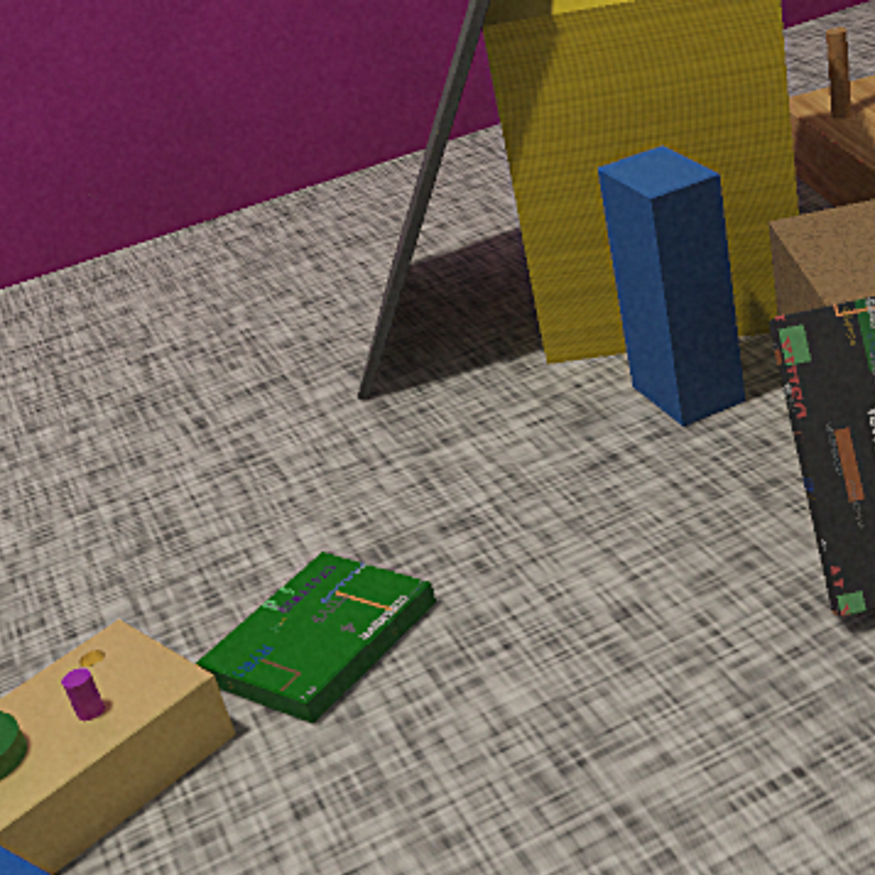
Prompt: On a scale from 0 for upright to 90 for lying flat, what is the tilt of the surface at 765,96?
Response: About 0 deg.

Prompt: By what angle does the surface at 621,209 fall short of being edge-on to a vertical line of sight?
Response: About 0 deg.

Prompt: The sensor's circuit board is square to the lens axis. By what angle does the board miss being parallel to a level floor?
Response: About 60 deg.

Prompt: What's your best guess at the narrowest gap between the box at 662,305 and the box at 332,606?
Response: About 4.8in.

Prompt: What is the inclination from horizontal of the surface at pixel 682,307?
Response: About 90 deg.

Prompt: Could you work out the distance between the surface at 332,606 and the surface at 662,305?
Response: About 6.1in.

